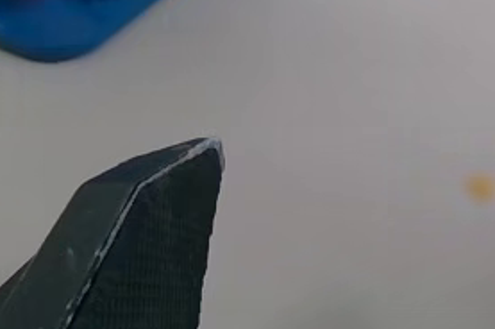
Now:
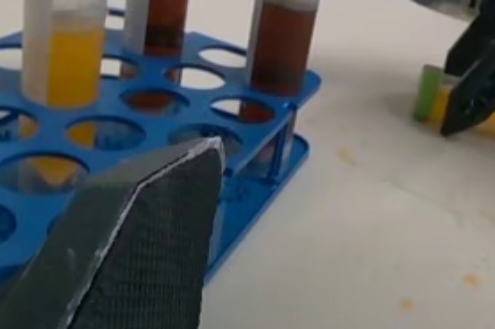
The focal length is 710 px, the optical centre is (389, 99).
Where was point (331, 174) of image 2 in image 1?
out of view
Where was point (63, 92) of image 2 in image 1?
out of view
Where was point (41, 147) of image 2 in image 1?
out of view
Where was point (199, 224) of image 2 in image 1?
on the gripper
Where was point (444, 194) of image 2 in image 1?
out of view
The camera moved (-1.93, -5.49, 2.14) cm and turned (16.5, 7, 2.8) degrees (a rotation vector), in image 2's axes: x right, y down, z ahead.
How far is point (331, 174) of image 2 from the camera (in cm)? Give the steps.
Same point in image 1: out of view, so can't triangulate
Estimated depth ≈ 35.6 cm
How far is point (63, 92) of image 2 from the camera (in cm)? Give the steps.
Same point in image 1: out of view, so can't triangulate
Estimated depth ≈ 26.3 cm
